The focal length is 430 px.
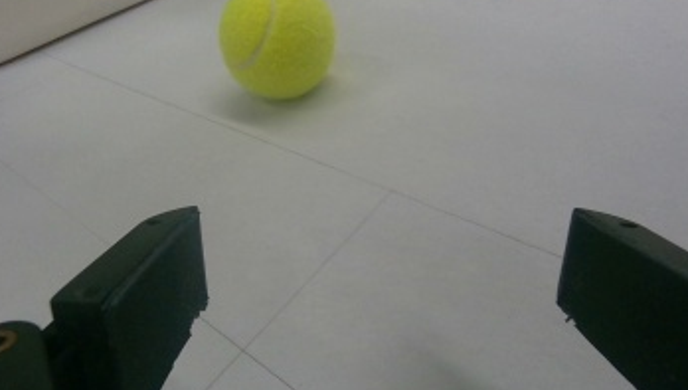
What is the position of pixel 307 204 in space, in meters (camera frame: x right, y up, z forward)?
(-0.016, -0.004, 0.194)

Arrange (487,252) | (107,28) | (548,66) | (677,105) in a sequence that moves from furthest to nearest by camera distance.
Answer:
1. (107,28)
2. (548,66)
3. (677,105)
4. (487,252)

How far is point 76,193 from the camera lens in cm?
22.0

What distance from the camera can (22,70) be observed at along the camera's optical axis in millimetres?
342

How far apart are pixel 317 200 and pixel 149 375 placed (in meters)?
0.128

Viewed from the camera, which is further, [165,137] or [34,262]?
[165,137]

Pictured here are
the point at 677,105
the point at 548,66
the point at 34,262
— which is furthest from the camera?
the point at 548,66

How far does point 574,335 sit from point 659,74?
184mm

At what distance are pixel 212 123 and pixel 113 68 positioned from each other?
0.441 ft

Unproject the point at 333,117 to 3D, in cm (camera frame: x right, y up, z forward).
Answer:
(-0.6, 4.3, 24.4)

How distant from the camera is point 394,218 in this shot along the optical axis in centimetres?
18.1

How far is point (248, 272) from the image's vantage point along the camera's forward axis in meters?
0.169

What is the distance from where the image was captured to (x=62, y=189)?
22.4 centimetres

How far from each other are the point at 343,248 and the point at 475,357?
64 millimetres

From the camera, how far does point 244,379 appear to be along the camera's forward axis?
136 mm

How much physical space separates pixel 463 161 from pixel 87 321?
0.174 m

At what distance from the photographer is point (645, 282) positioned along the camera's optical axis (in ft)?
0.217

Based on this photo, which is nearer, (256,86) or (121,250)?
(121,250)

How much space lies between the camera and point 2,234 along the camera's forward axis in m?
0.201

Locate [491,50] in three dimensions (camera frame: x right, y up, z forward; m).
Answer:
(0.095, 0.094, 0.281)

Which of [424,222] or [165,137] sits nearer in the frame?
[424,222]

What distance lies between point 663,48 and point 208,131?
0.902 feet

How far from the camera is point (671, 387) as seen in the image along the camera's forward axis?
0.062m
